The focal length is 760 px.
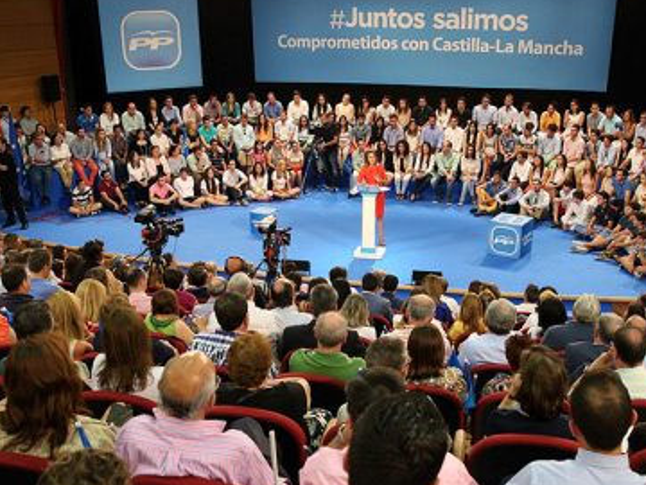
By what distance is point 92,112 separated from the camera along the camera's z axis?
13.9 m

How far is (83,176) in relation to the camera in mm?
12174

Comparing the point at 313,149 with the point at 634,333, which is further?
the point at 313,149

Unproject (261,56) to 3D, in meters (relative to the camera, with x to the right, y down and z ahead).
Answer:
(-1.27, -3.82, 15.52)

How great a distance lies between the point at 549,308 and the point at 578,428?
3.07m

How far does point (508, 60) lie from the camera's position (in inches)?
547

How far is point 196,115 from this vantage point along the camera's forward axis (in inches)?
552

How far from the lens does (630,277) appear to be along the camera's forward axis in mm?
9201

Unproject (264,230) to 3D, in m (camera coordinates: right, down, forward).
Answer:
(-0.68, -0.14, 8.88)

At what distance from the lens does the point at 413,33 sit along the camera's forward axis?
47.1 ft

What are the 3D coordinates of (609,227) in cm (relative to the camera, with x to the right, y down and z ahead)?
(390, -21, 1024)

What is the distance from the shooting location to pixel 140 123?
44.5 feet

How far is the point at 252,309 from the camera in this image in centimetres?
524

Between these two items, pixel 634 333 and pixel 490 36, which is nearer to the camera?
pixel 634 333

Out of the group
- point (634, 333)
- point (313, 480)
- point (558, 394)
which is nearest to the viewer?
point (313, 480)

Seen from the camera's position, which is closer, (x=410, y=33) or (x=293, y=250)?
(x=293, y=250)

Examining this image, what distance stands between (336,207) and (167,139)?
3.20 m

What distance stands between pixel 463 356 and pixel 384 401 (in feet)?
10.5

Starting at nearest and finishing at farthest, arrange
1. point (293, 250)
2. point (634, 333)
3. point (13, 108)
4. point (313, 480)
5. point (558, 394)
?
point (313, 480), point (558, 394), point (634, 333), point (293, 250), point (13, 108)

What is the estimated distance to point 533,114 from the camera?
1330 cm

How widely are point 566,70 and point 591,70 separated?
16.9 inches

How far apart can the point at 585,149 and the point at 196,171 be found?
6.36 metres

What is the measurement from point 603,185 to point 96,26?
9.40m
